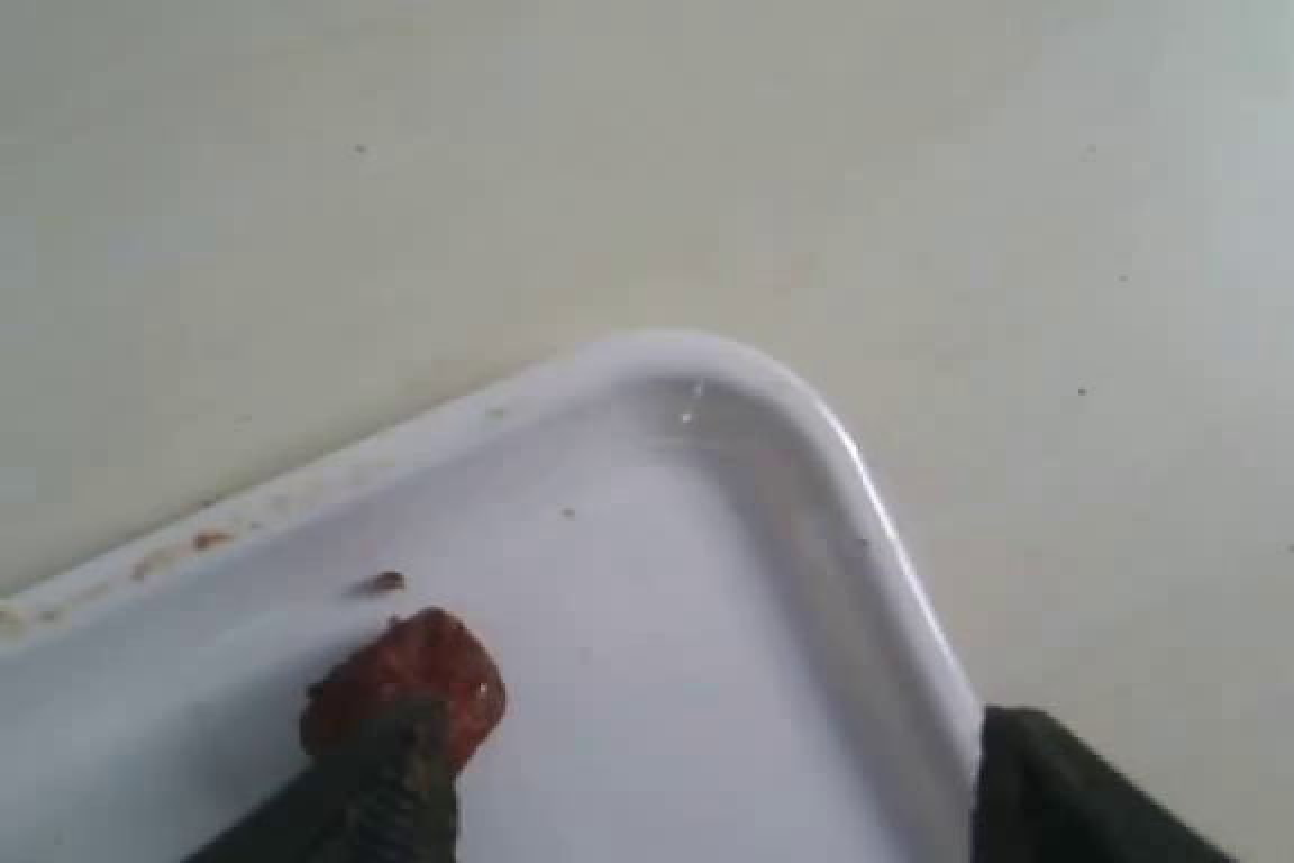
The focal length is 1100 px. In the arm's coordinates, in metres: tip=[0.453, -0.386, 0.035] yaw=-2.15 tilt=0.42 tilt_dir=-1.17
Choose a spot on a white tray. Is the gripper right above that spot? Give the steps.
White tray: at (715, 796)
Spot straight below the gripper: (650, 699)
Error right in the picture ≈ 0.010 m
Error up in the picture ≈ -0.015 m
Picture right, in the arm's axes = (cos(yaw), sin(yaw)) = (cos(-2.15), sin(-2.15)) = (-0.547, -0.837)
Picture up, in the arm's axes = (-sin(yaw), cos(yaw)) = (0.837, -0.547)
Move = error right × picture right + error up × picture up = 0.010 × (-0.547, -0.837) + (-0.015) × (0.837, -0.547) = (-0.018, 0.000) m
New position = tip + move = (0.453, -0.386) + (-0.018, 0.000) = (0.435, -0.386) m
Distance to move = √((-0.018)² + 0.000²) = 0.018 m
Lined up (within 0.02 m)? 0.018 < 0.02, so yes
